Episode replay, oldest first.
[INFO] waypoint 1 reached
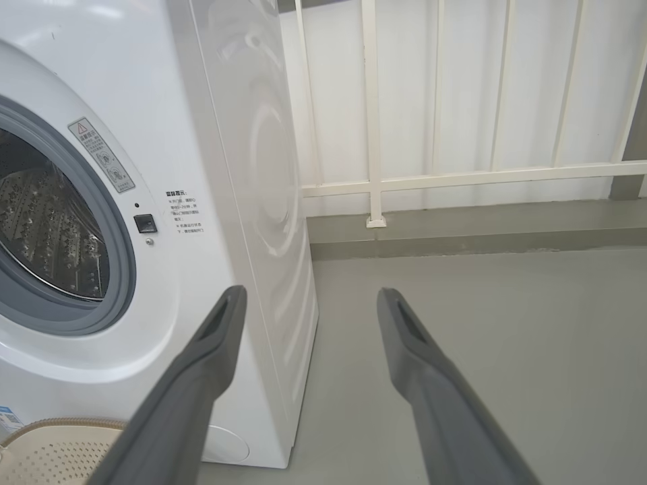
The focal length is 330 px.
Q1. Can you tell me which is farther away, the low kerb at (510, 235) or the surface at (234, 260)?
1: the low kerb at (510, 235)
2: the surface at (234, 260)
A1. 1: the low kerb at (510, 235)

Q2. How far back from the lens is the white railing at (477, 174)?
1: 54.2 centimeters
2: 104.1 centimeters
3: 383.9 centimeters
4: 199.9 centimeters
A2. 2: 104.1 centimeters

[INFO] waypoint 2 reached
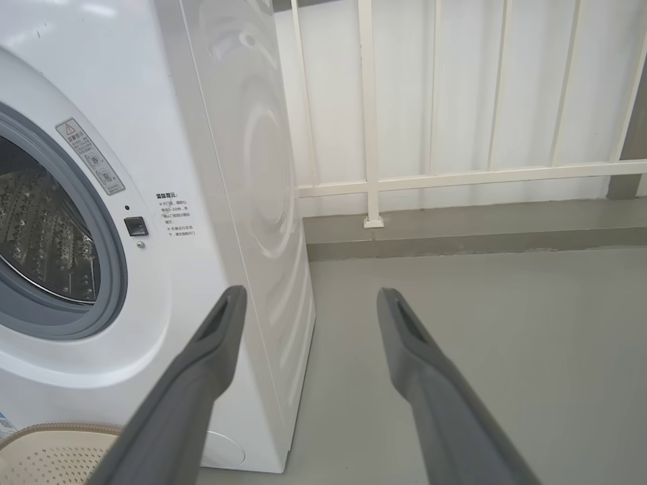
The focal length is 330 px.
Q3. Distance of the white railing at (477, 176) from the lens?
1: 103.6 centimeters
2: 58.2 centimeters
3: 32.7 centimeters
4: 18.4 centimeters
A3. 1: 103.6 centimeters

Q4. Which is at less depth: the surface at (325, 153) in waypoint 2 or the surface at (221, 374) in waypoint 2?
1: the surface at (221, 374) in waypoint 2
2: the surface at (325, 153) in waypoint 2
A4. 1: the surface at (221, 374) in waypoint 2

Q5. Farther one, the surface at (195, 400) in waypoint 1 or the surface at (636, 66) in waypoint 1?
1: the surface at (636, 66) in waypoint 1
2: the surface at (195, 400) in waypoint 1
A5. 1: the surface at (636, 66) in waypoint 1

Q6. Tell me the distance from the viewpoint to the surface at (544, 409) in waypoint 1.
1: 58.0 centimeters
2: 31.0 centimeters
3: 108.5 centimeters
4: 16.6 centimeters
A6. 1: 58.0 centimeters

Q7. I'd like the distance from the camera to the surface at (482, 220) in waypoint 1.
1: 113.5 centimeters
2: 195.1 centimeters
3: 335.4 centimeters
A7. 1: 113.5 centimeters

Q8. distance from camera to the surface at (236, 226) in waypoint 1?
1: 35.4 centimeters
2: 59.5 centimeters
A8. 1: 35.4 centimeters

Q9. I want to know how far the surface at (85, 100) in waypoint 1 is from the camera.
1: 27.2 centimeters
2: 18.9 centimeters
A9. 1: 27.2 centimeters

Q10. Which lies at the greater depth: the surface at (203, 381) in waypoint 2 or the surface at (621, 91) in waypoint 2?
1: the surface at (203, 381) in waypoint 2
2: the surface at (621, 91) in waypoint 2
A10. 2: the surface at (621, 91) in waypoint 2

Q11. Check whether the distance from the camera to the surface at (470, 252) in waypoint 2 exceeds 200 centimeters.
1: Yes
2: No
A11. 2: No

